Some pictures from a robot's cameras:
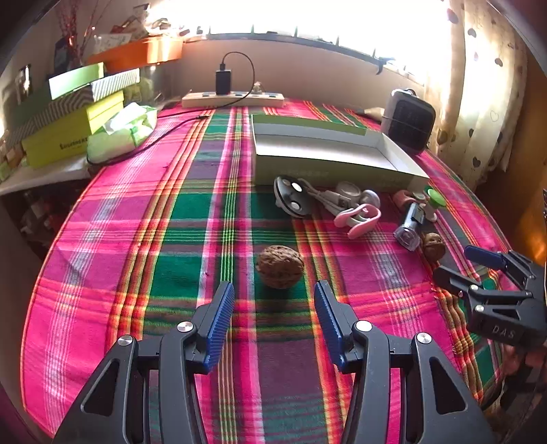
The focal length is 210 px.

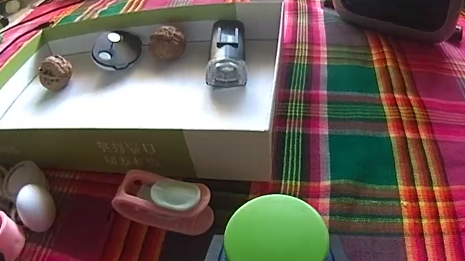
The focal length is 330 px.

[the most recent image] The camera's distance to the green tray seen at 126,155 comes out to 6 inches.
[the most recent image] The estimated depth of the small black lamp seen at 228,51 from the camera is 8 inches.
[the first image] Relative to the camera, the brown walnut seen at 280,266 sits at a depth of 5 inches.
